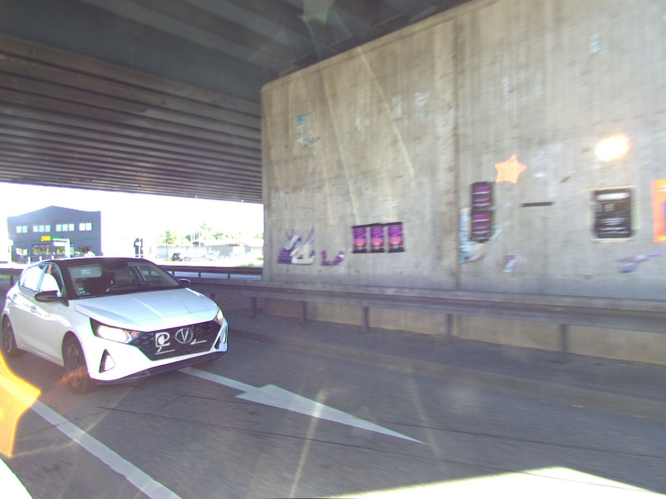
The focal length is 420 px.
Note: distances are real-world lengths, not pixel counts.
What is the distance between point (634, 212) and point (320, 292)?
13.5ft

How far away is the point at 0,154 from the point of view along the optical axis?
47.3ft

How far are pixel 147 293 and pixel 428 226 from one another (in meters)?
4.07

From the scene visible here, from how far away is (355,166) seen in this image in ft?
23.4

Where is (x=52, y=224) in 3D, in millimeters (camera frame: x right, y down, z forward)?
(-42097, -3652, 60220)

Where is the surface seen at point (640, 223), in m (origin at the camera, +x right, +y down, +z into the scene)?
(3.41, -0.29, 4.80)

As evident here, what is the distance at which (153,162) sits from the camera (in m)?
16.2

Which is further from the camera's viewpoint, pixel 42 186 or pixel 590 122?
pixel 42 186

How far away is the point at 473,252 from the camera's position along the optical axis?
590 cm

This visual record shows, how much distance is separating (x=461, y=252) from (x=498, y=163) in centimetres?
127

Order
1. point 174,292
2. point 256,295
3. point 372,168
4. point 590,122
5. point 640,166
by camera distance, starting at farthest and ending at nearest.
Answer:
point 256,295 → point 372,168 → point 174,292 → point 590,122 → point 640,166

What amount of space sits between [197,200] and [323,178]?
70.9 ft

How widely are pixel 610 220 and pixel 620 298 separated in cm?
121

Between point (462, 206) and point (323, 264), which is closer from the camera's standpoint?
point (462, 206)

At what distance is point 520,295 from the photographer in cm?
467

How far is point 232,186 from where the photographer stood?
22.2m

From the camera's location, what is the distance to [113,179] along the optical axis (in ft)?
64.5

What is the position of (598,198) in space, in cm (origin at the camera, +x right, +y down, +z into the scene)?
(312, -58, 506)

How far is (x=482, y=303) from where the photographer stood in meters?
4.99

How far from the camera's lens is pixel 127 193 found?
23853 mm

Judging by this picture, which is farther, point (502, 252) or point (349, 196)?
point (349, 196)

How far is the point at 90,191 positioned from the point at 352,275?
20927mm

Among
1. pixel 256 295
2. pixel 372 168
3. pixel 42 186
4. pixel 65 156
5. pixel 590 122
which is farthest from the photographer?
pixel 42 186
